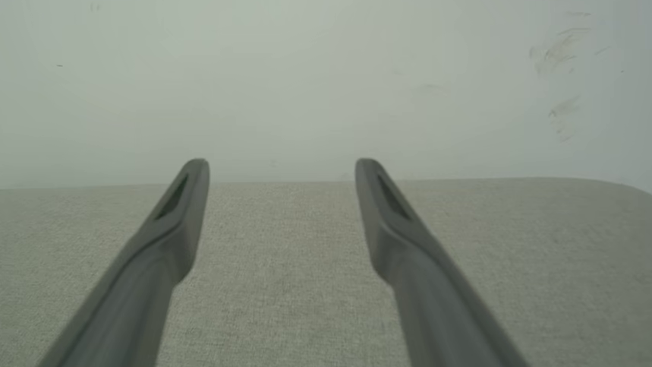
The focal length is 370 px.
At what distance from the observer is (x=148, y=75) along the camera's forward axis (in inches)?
24.29

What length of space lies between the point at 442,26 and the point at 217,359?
21.28 inches

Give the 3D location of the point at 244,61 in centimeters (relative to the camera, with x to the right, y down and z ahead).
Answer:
(-13.7, -20.7, 60.1)

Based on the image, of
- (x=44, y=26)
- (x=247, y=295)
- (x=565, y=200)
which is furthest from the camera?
(x=44, y=26)

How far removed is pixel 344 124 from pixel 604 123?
416mm

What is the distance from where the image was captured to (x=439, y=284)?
0.242ft

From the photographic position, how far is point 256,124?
2.149 ft

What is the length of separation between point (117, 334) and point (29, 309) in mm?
324

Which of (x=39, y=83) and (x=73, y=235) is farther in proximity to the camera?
(x=39, y=83)

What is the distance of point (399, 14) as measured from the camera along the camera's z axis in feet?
1.85

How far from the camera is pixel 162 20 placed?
571 mm

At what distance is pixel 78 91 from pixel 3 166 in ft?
0.95

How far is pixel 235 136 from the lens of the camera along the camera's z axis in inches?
26.24

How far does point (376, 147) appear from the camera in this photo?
66.9 cm

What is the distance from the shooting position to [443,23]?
567 millimetres

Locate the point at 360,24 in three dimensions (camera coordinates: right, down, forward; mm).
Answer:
(55, -249, 571)

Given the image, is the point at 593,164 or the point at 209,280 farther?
the point at 593,164

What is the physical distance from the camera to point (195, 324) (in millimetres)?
278

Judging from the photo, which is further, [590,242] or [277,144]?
[277,144]

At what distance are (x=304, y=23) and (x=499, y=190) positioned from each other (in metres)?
0.37

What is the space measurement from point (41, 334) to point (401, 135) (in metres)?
0.56

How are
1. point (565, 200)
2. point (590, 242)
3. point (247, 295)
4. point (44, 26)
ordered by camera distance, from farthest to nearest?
point (44, 26) > point (565, 200) > point (590, 242) > point (247, 295)

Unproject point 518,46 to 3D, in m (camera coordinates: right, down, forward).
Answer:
(0.292, -0.209, 0.581)
